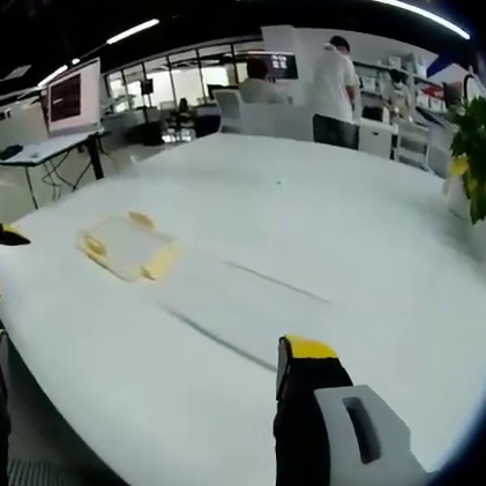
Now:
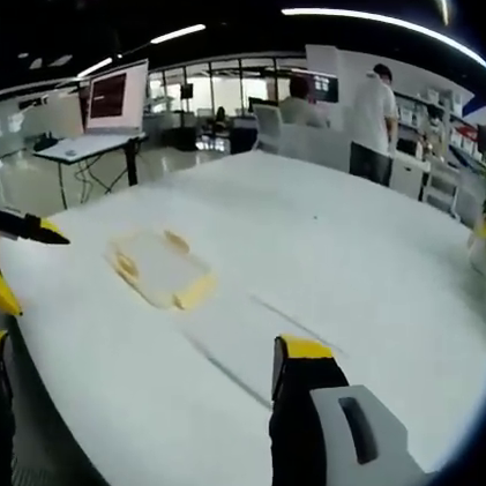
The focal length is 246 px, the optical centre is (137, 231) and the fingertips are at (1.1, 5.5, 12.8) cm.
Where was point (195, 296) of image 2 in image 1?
[163, 265]
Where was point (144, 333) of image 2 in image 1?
[118, 305]
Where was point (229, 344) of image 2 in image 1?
[203, 306]
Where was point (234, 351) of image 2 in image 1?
[210, 312]
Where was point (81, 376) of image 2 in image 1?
[63, 356]
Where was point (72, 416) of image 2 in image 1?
[62, 402]
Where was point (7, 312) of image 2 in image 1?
out of view
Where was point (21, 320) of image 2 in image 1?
out of view
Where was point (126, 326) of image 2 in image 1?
[99, 302]
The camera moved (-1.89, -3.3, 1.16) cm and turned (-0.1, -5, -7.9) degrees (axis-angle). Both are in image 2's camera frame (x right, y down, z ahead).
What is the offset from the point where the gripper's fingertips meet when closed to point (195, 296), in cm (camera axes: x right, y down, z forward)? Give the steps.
In image 1: (163, 265)
Lens distortion: too large to triangulate
Depth: about 31.4 cm
Right of the camera: about 7.7 cm
Down from the camera: about 8.6 cm
From the fingertips = (right, down, depth) - fingertips = (7.7, 8.6, 31.4) - (1.1, 5.5, 12.8) = (6.6, 3.1, 18.6) cm
Between the fingers? no
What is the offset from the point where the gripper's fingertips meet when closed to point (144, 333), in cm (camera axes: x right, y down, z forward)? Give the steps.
In image 1: (118, 305)
Lens distortion: too large to triangulate
Depth: about 27.3 cm
Right of the camera: about 0.9 cm
Down from the camera: about 12.0 cm
From the fingertips = (right, down, depth) - fingertips = (0.9, 12.0, 27.3) - (1.1, 5.5, 12.8) = (-0.2, 6.5, 14.5) cm
Between the fingers? no
